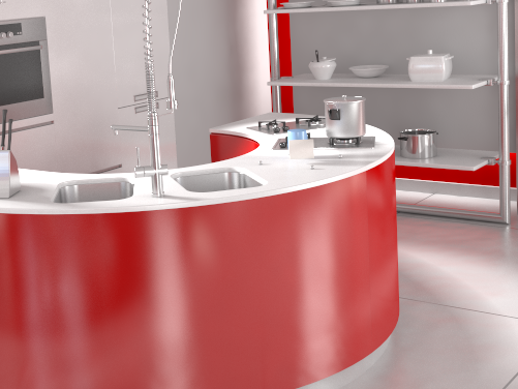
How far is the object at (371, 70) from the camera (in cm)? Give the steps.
Edge pixels: (350, 69), (387, 68)
True size: about 26.4 cm
Size in the image = sqrt((387 - 350)^2 + (69 - 68)^2) = 37 px
Focal length: about 920 px
Depth = focal length * true size / size in the image = 920 * 26.4 / 37 = 656.4 cm
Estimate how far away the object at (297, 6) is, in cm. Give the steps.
Edge pixels: (278, 6), (312, 5)
True size: about 24.4 cm
Size in the image = sqrt((312 - 278)^2 + (6 - 5)^2) = 34 px
Depth = focal length * true size / size in the image = 920 * 24.4 / 34 = 660.2 cm
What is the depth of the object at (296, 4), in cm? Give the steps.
Edge pixels: (279, 5), (313, 4)
True size: about 24.3 cm
Size in the image = sqrt((313 - 279)^2 + (5 - 4)^2) = 34 px
Depth = focal length * true size / size in the image = 920 * 24.3 / 34 = 657.5 cm
